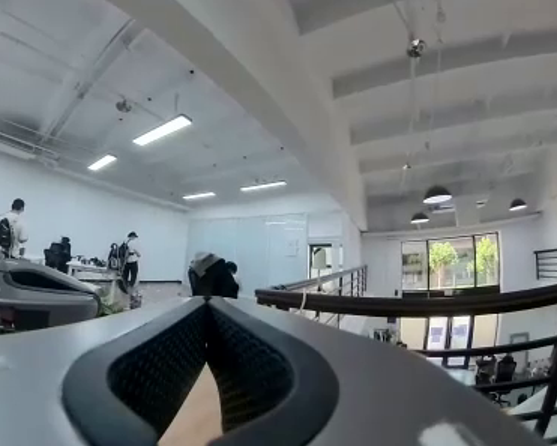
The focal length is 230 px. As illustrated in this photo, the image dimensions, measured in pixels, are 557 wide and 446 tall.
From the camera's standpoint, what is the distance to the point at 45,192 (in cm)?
353.8

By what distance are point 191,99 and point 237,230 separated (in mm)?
3653

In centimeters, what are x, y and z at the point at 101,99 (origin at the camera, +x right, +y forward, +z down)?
(-280.4, 260.5, -200.8)

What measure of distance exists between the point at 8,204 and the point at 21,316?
6263mm

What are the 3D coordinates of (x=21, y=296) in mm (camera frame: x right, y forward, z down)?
(-184, 99, 65)

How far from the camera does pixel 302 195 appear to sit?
5.896 metres

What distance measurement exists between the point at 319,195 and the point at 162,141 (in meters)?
3.975

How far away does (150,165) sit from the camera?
5.449 metres

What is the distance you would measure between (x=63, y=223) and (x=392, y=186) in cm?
870.6

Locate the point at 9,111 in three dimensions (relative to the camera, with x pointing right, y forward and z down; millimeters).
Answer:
(-4772, 1950, -1953)

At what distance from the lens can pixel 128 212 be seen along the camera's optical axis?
5397 mm

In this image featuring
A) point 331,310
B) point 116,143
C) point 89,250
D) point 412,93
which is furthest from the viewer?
point 89,250

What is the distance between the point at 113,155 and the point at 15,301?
14.652 ft

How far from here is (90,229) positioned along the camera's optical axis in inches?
180.75

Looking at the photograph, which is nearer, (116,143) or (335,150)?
(335,150)

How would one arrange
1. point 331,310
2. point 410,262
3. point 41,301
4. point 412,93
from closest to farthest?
1. point 41,301
2. point 331,310
3. point 412,93
4. point 410,262

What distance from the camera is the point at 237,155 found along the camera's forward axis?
5.126 metres

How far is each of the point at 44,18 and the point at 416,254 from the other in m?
8.494

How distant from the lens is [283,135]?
5.725ft

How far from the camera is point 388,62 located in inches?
101.40

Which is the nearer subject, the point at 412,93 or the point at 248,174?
the point at 412,93

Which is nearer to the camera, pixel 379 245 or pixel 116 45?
pixel 116 45

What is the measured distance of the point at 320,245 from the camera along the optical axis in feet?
18.476
